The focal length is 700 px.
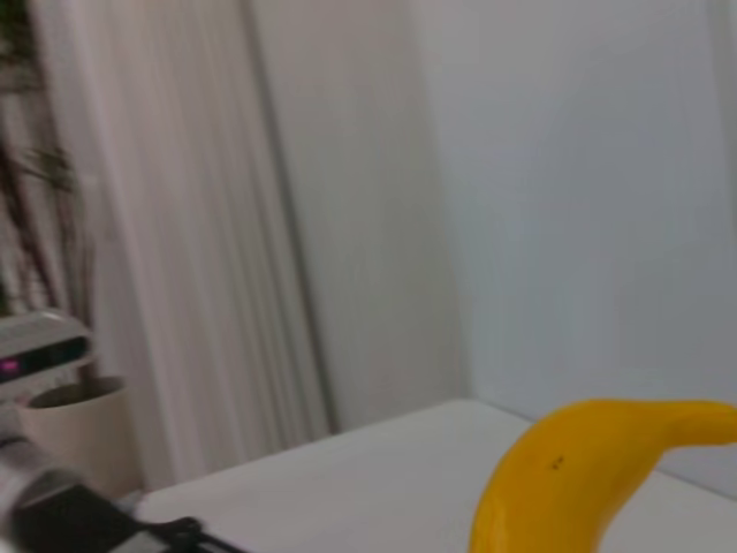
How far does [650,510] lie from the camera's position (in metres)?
0.54

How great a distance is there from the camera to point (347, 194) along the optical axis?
1391mm

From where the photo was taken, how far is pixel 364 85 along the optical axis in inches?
48.52

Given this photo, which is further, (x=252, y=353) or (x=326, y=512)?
(x=252, y=353)

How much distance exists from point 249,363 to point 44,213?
915 millimetres

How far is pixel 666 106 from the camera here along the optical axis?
1.740 ft

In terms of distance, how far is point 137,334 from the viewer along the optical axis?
5.514ft

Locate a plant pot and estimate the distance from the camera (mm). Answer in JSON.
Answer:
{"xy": [69, 432], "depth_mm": 2074}

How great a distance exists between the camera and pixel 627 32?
21.66 inches

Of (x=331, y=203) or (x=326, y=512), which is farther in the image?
(x=331, y=203)

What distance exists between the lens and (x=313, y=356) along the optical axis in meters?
1.76

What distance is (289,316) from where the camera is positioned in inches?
68.13

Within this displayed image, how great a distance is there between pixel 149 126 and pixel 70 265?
0.79 m

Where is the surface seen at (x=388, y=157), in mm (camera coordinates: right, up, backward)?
(22, 209, -1205)

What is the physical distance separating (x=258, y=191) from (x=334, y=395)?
530 millimetres

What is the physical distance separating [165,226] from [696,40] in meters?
1.32

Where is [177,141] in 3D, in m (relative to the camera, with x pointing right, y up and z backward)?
(-0.451, 0.312, -1.596)

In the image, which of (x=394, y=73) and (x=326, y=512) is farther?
(x=394, y=73)
